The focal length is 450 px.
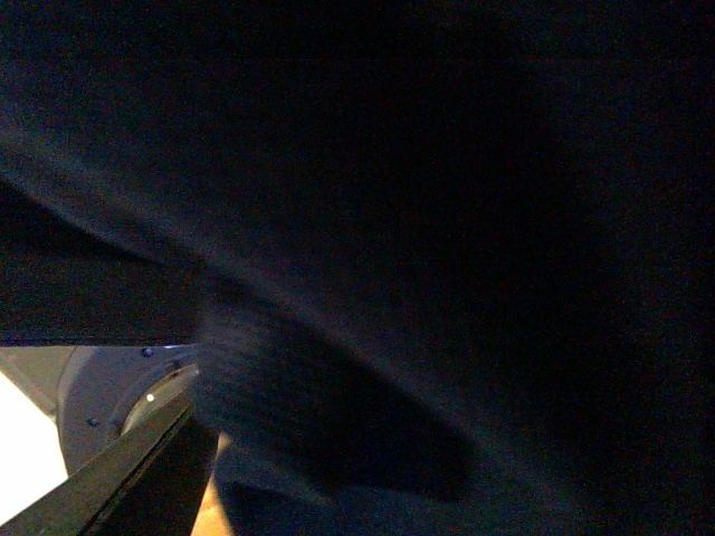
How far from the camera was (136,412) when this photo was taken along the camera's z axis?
418 mm

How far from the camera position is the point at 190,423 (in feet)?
0.275

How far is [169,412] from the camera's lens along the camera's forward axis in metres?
0.082

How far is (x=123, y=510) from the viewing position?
6.5 centimetres

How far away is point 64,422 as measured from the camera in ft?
1.372

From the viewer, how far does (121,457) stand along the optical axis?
0.071 metres

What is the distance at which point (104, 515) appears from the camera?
2.42 inches

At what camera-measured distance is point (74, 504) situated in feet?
0.203
